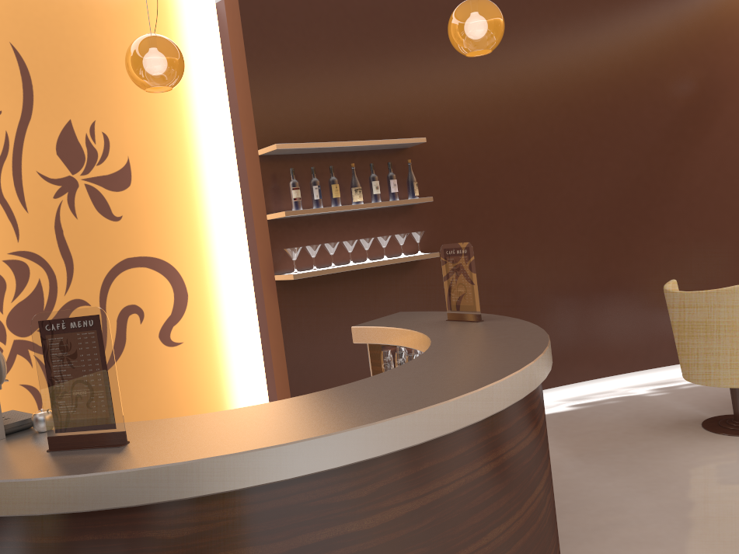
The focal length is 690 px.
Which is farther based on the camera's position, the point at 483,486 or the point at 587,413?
the point at 587,413

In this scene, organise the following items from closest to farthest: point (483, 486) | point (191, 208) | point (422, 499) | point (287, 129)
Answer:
point (422, 499), point (483, 486), point (287, 129), point (191, 208)

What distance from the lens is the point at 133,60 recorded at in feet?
11.3

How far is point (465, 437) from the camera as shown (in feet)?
7.19

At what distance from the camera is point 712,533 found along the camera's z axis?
10.9ft

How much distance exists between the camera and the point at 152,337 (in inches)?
194

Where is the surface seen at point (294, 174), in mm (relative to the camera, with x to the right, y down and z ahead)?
(-530, -728, 4883)

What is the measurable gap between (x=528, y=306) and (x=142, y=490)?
14.9 ft

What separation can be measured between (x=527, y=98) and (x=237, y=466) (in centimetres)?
478

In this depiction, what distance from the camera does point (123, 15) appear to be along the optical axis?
487 cm

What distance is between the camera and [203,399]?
5.20m

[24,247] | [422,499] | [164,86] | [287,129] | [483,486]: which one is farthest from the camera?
[287,129]

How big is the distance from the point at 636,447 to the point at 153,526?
11.9 feet

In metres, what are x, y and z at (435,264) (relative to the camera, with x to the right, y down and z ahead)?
(0.53, -0.10, 5.51)

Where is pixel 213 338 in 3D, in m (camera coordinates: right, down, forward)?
(-1.20, 0.47, 5.28)

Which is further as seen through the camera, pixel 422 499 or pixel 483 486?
pixel 483 486

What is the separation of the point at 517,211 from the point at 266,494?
4365 millimetres

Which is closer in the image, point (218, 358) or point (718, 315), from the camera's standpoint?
point (718, 315)

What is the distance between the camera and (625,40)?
602 centimetres

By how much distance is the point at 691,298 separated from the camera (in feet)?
14.8

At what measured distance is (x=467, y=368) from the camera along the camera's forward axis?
8.15ft

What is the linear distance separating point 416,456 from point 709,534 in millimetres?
2059

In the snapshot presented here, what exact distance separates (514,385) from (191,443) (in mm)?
1063
